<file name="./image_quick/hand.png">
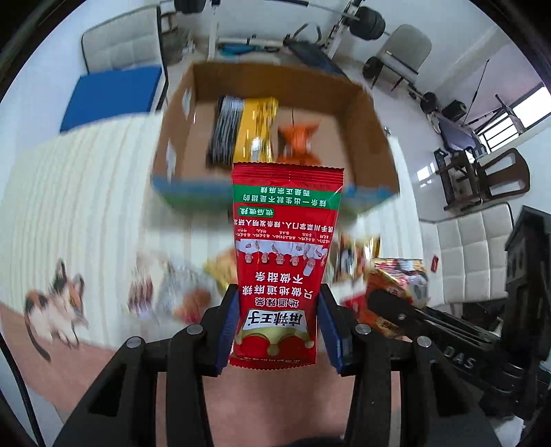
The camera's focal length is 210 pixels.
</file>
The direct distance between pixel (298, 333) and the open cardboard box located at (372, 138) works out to 31 centimeters.
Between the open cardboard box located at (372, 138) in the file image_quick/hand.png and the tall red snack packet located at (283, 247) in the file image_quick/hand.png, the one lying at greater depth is the open cardboard box.
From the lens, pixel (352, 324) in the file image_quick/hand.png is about 8 centimeters away.
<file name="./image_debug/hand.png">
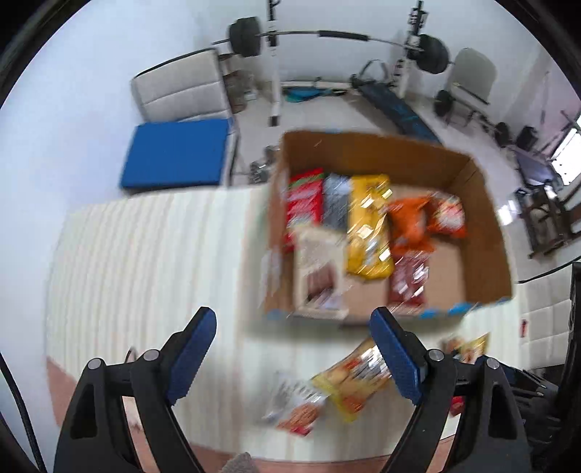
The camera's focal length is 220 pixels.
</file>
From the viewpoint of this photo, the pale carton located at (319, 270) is 28 centimeters away.
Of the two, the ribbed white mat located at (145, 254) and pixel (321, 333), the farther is the ribbed white mat located at (145, 254).
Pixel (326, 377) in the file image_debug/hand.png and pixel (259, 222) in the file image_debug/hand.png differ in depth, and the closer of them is pixel (326, 377) in the file image_debug/hand.png.
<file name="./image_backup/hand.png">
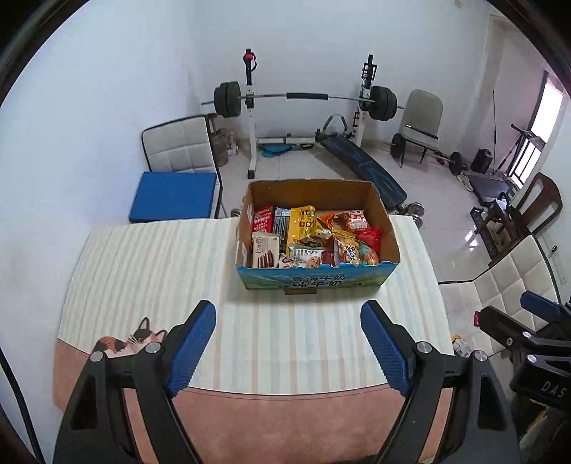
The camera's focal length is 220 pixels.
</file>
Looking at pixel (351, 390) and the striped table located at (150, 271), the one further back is the striped table located at (150, 271).
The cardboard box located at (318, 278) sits 43 centimeters from the camera.
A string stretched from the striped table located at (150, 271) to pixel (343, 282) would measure 50 centimeters.
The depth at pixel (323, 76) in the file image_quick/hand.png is 31 centimeters.
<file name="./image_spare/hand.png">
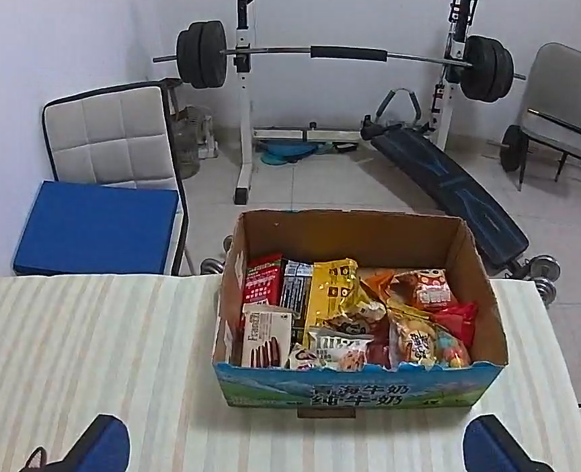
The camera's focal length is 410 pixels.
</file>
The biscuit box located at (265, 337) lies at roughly 49 centimeters from the camera.
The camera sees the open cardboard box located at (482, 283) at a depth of 48 centimeters.
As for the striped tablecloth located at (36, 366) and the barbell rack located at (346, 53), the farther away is the barbell rack.
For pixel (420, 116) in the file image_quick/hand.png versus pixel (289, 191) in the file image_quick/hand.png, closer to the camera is pixel (289, 191) in the file image_quick/hand.png.
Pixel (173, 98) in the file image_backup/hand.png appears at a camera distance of 113 centimeters.
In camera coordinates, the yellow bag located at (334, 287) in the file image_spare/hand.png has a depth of 55 centimeters.
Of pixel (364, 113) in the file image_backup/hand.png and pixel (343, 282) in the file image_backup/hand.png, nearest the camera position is pixel (343, 282) in the file image_backup/hand.png.
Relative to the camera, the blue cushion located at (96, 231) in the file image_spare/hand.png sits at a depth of 101 centimeters.
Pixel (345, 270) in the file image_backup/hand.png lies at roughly 40 centimeters from the camera.
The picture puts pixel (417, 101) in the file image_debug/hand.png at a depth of 154 centimeters.
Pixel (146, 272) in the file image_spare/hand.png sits 96 centimeters from the camera.
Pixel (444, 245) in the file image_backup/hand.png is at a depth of 138 centimeters.
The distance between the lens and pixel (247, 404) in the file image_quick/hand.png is 27 centimeters.
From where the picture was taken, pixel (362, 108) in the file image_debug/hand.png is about 155 centimeters away.
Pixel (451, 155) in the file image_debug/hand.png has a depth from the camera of 28 centimeters.
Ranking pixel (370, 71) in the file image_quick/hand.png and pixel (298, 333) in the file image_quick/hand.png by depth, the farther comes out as pixel (370, 71) in the file image_quick/hand.png.
